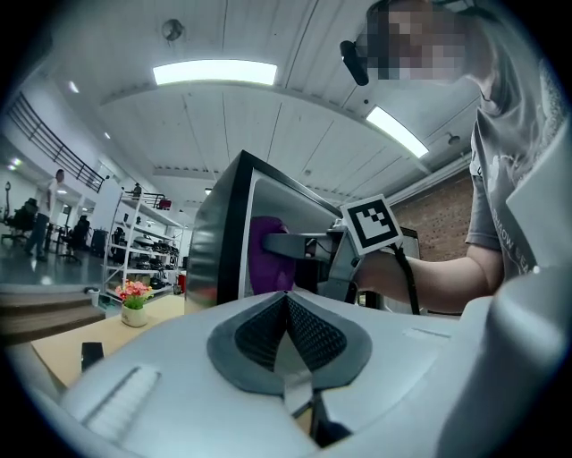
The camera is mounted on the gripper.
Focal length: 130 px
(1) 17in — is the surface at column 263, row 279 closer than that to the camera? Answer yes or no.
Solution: Yes
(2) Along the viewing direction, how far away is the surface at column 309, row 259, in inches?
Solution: Maybe 6.7in.
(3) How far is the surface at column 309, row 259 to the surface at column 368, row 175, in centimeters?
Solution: 312.3cm
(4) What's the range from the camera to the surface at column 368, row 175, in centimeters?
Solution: It's 250.4cm away.
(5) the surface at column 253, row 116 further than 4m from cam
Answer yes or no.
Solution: No
